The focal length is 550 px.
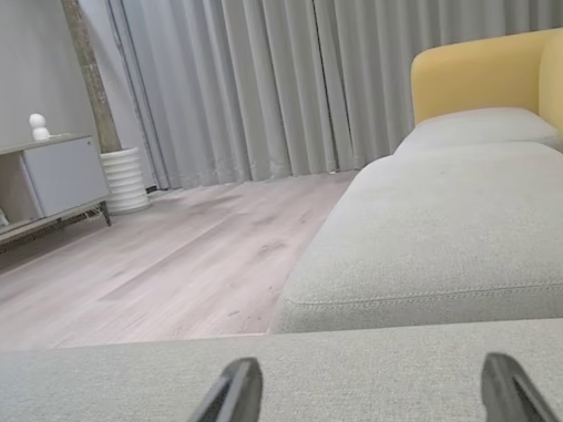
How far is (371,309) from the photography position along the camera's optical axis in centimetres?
61.3

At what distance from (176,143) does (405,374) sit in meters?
3.948

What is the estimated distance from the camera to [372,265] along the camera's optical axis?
2.200 feet

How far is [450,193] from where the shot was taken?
0.911 meters

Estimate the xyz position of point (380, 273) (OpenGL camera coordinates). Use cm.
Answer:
(11.9, -7.3, -65.2)

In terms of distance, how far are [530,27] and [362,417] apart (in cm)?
350.6

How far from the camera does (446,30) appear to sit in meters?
3.442

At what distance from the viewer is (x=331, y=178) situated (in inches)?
139.52

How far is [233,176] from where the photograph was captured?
4099 millimetres

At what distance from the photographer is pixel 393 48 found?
3.565 m

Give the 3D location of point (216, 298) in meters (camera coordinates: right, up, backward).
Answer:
(-0.199, -0.271, -1.721)

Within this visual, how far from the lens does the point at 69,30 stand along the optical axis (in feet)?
12.031

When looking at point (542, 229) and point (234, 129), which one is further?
point (234, 129)

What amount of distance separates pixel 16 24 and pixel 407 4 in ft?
7.057

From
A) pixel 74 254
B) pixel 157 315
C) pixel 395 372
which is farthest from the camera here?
pixel 74 254

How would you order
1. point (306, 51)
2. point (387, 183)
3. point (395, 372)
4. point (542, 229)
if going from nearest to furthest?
point (395, 372)
point (542, 229)
point (387, 183)
point (306, 51)

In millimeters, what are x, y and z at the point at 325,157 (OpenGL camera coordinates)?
(305, 351, -3849)

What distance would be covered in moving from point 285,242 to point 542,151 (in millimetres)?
1165

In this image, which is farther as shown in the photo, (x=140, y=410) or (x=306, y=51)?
(x=306, y=51)

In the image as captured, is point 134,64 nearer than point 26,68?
No

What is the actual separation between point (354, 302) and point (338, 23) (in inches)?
128.95

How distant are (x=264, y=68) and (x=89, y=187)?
4.632ft

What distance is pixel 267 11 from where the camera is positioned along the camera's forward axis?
377.0 centimetres
